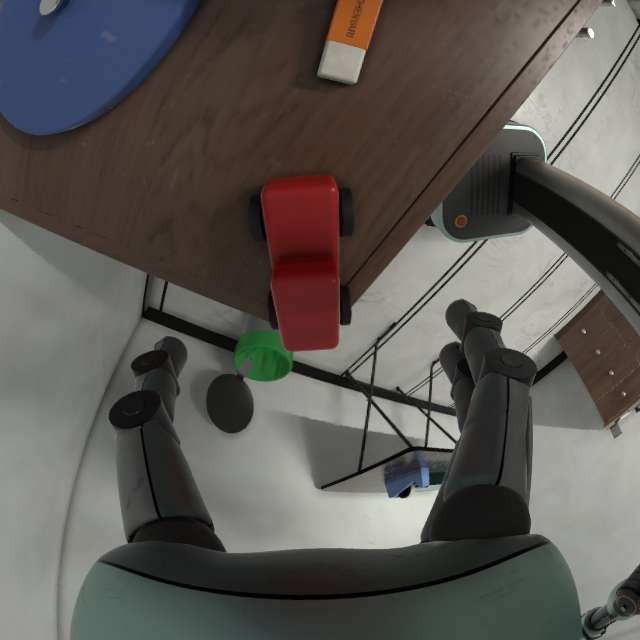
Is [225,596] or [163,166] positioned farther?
[163,166]

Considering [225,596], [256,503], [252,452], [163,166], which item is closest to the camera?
[225,596]

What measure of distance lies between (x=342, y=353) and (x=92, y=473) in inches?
55.52

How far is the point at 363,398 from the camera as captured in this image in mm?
1759

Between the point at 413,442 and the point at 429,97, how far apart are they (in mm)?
1958

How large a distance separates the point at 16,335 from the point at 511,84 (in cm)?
68.0

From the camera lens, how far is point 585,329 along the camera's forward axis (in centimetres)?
139.3

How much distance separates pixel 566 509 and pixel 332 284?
2.719 m

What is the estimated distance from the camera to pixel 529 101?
64.7 cm

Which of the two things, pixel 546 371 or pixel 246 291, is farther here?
pixel 546 371

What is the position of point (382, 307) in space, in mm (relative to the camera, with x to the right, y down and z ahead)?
(318, -64, 1390)

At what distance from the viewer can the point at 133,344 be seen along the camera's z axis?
112.4cm

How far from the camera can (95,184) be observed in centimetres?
14.2

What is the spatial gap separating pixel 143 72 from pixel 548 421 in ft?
9.402

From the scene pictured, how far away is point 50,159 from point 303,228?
21.7 centimetres

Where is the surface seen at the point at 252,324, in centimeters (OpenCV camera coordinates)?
(-30.6, 2.0, 123.6)

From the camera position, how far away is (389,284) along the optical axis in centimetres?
129.2

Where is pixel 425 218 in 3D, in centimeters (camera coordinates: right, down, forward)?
(7.8, -7.5, 18.5)

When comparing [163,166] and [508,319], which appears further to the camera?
[508,319]

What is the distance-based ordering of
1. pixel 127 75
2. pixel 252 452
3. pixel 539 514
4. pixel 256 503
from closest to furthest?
pixel 127 75 → pixel 256 503 → pixel 252 452 → pixel 539 514

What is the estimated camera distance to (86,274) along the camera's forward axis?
1.606 ft

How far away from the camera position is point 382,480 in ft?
3.520

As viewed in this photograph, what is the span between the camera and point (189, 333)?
1.349 m
